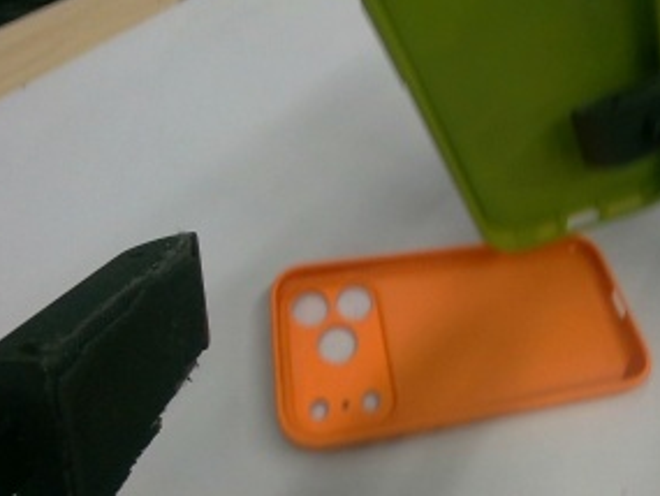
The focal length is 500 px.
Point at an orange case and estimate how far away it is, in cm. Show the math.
Location: (441, 339)
Endpoints: (277, 360), (634, 321)
Size in the image = √((634 − 277)² + (360 − 321)²) = 359 px
Real size ≈ 15.3 cm
Distance = focal length × real size / size in the image = 500 × 15.3 / 359 = 21.3 cm
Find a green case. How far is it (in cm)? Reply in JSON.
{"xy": [522, 24], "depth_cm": 14.0}
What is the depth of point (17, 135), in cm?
26.6
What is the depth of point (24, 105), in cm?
27.9
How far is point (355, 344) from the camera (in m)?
0.211
